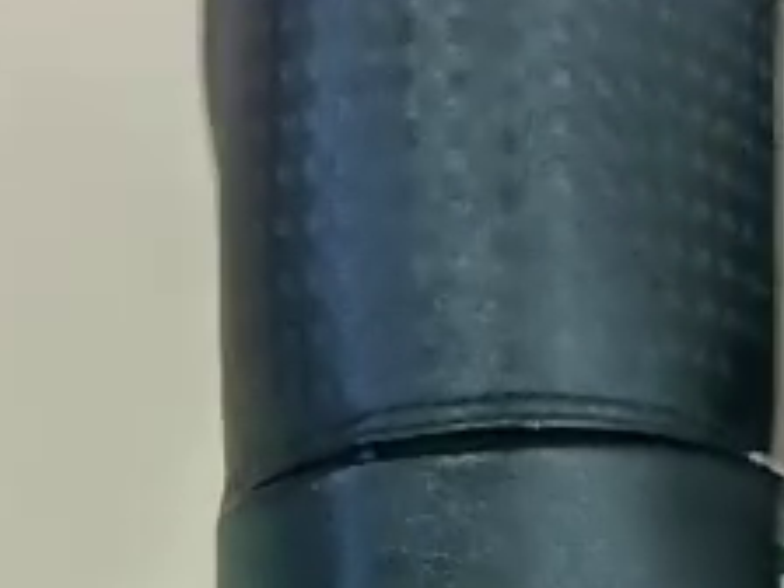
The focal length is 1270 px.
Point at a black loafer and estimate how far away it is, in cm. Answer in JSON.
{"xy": [512, 565], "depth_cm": 11.8}
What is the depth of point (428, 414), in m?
0.122
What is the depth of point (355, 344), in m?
0.127
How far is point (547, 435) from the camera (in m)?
0.119
